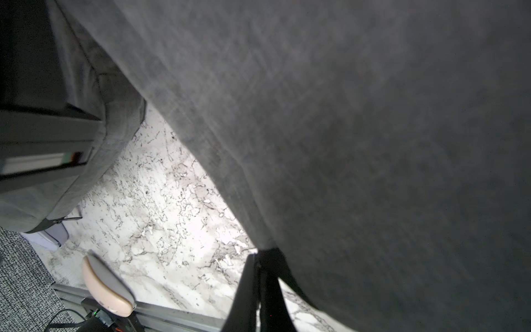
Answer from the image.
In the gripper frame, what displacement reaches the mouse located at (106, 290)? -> left 8.9 inches, down 7.3 inches and forward 4.0 inches
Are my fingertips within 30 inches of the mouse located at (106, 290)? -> yep
